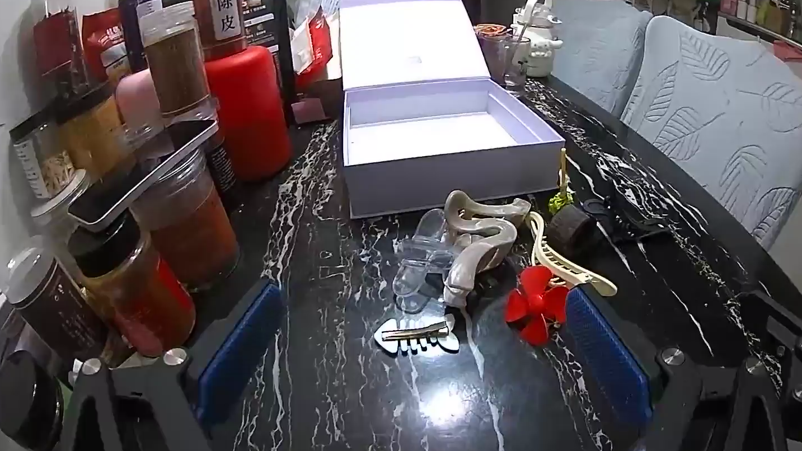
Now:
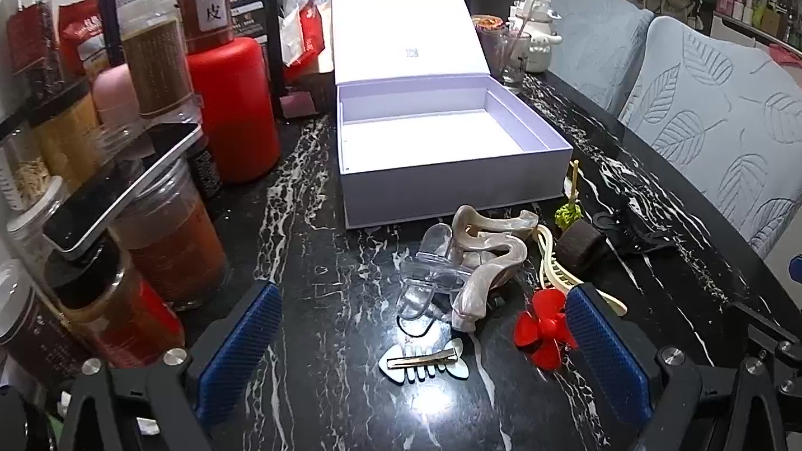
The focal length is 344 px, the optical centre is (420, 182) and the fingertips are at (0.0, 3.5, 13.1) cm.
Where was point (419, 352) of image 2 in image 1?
[412, 325]
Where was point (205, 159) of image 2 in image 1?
[221, 156]
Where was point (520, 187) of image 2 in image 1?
[517, 181]
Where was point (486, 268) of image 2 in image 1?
[476, 246]
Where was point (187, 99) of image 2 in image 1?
[204, 101]
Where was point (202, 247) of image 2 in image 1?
[217, 233]
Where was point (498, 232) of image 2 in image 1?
[491, 217]
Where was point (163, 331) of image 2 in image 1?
[177, 307]
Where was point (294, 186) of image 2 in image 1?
[303, 182]
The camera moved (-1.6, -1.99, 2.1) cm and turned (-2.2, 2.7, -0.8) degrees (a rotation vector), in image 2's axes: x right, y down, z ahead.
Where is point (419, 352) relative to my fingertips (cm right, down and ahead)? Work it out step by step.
Match in image 1: (412, 325)
Lens distortion: too large to triangulate
Estimated depth ~ 20.5 cm
Right of the camera ~ -0.1 cm
Down from the camera ~ 11.0 cm
Offset = (right, down, depth) - fingertips = (-0.1, 11.0, 20.5) - (0.0, 3.5, 13.1) = (-0.1, 7.5, 7.4) cm
Between the fingers? no
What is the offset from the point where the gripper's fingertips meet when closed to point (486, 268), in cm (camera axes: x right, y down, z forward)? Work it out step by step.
Match in image 1: (476, 246)
Lens distortion: small
Corrected for the turn = (476, 246) rotated by (2.2, -2.7, 0.8) degrees = (458, 233)
Parallax in y = 233 - 268 = -35 px
Pixels from centre = 233 - 182 = 51 px
Depth = (focal length * move down - pixels from centre * move ahead) / parallax = (344 * (-1.99) - 51 * 2.1) / (-35) = (-684.56 - 107.1) / (-35) = -791.66 / (-35) = 22.6 cm
Right of the camera ~ 4.5 cm
Down from the camera ~ 5.8 cm
Offset = (right, down, depth) - fingertips = (4.5, 5.8, 22.6) - (0.0, 3.5, 13.1) = (4.5, 2.3, 9.5) cm
Between the fingers? no
